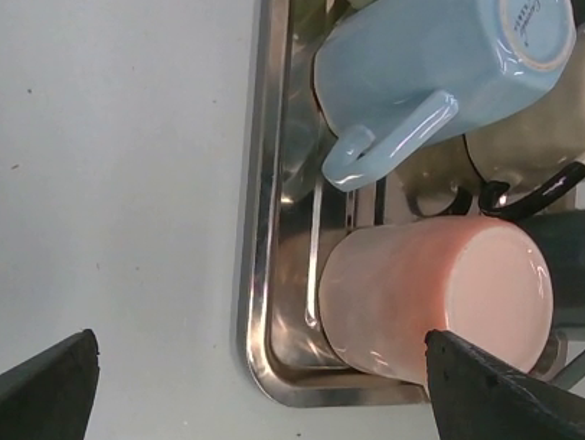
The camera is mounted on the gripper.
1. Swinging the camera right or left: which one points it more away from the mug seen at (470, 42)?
Left
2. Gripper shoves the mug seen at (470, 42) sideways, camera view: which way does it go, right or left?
Right
